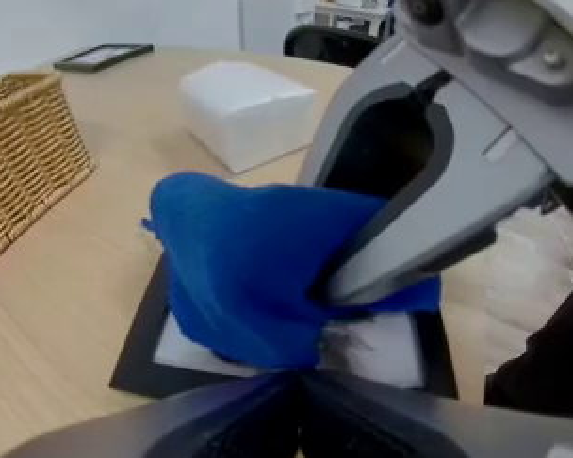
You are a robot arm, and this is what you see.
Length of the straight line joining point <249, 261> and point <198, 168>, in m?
0.157 meters.
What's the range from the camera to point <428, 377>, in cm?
11.5 centimeters.
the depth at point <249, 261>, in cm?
10.0 centimeters.
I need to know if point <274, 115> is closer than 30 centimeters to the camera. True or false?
True.
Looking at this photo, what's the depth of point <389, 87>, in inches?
4.3 inches.
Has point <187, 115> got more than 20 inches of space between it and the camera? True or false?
False.
